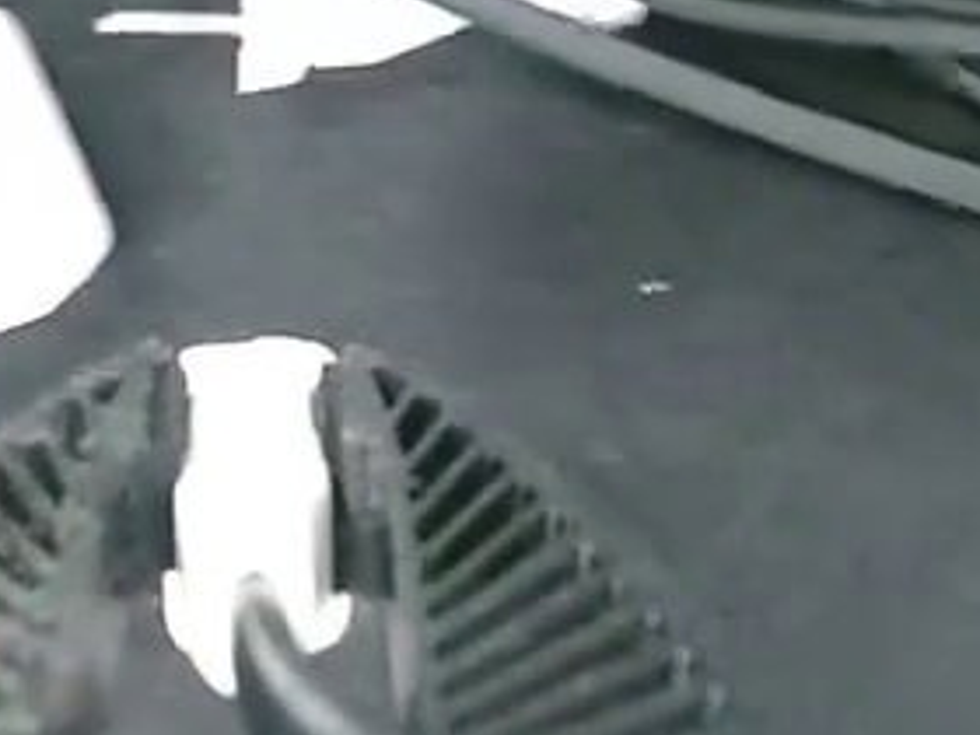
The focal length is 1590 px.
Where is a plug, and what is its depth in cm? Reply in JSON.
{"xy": [246, 484], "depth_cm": 12.0}
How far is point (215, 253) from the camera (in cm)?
17.0
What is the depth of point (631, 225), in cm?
16.5
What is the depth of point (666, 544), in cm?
17.2
